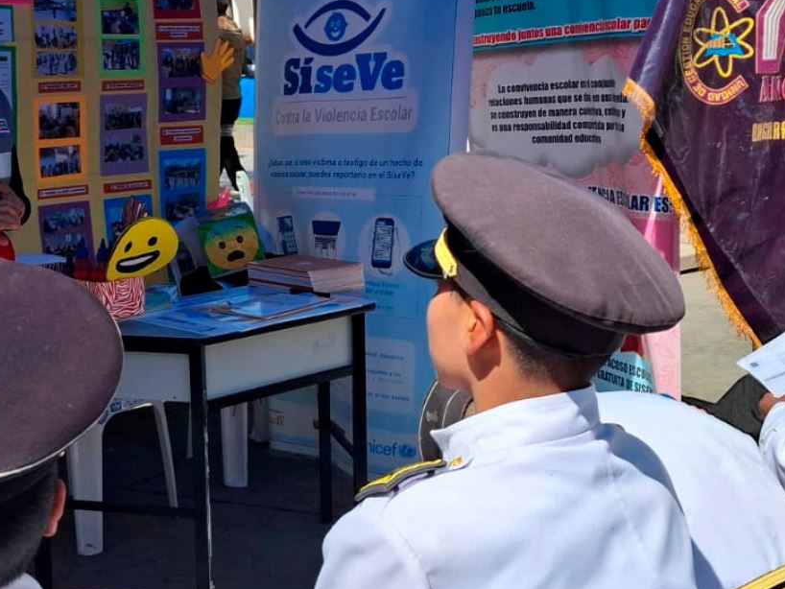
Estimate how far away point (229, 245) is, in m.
4.297
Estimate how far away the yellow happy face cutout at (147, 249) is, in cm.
351.0
